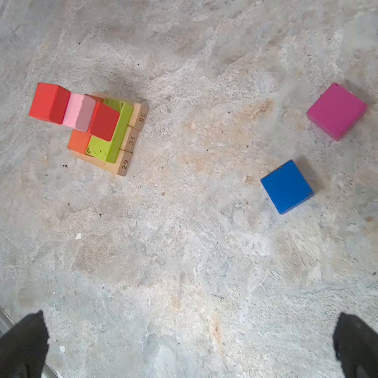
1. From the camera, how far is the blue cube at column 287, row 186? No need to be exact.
23 cm
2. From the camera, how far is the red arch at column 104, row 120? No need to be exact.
28 cm
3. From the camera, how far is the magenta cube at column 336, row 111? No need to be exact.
22 cm
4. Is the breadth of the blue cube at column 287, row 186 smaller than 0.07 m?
yes
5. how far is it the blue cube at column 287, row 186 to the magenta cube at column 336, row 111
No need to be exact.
7 cm
